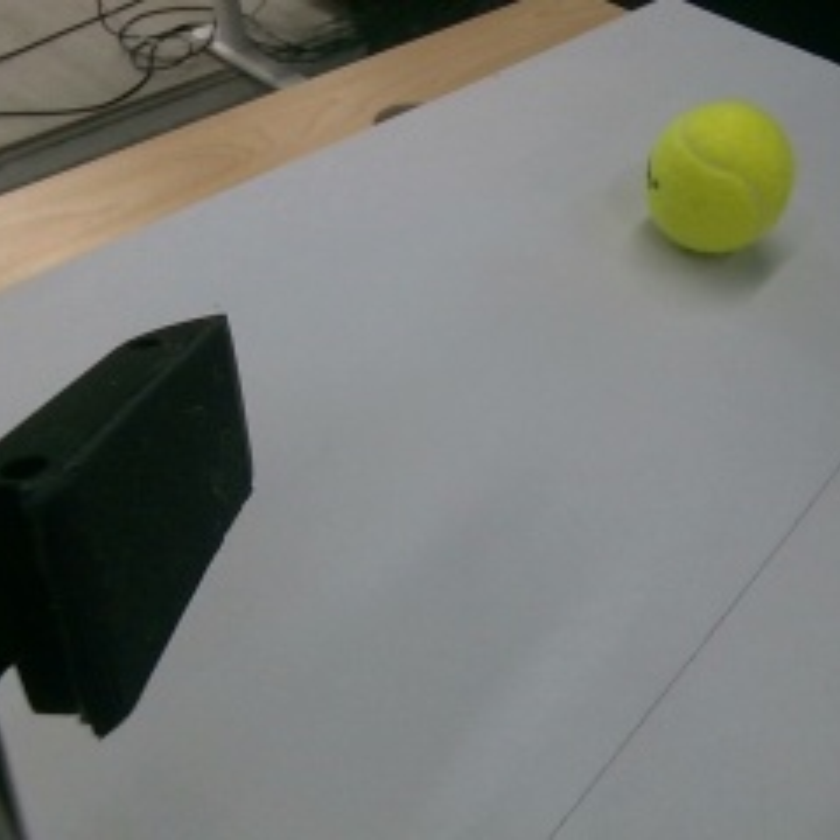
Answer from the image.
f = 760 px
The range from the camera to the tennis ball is 13 in.
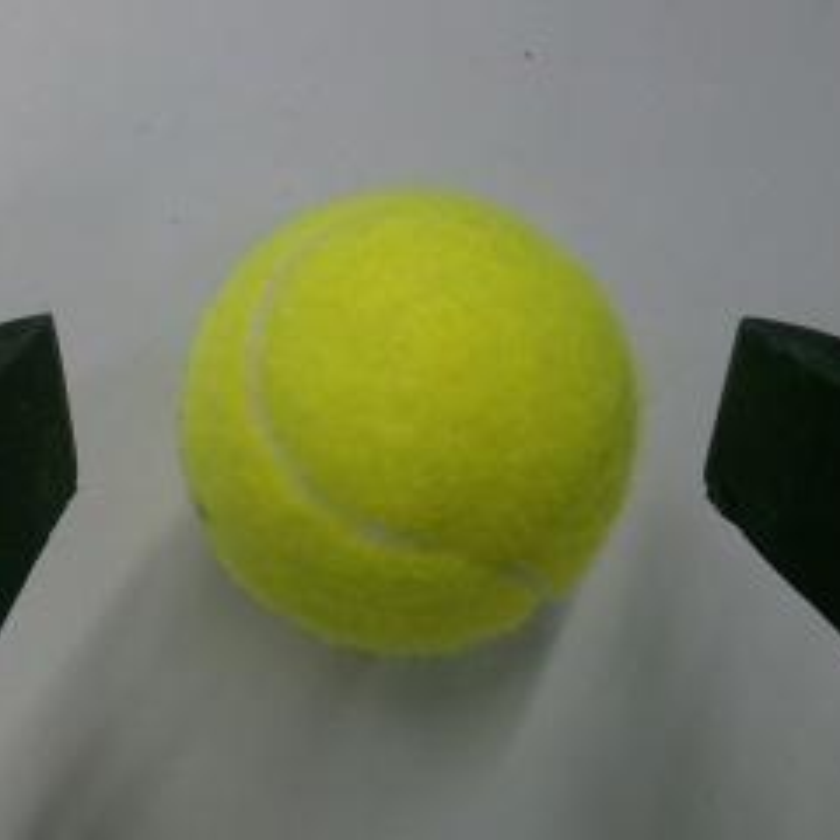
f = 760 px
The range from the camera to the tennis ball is 3 in.
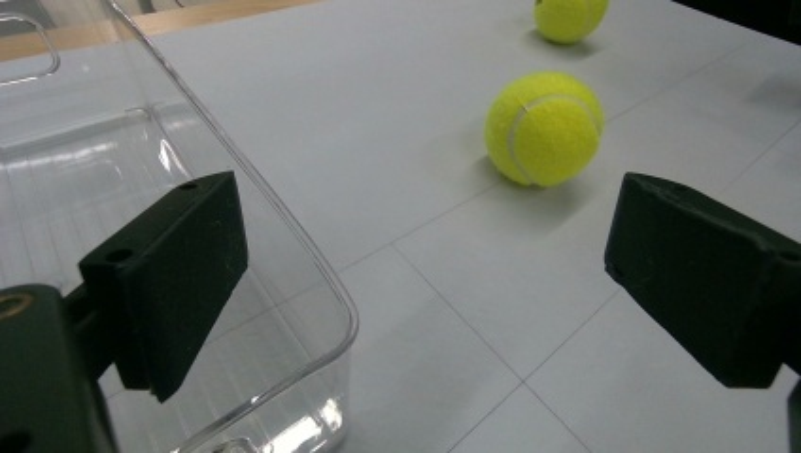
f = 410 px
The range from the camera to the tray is 10 in.
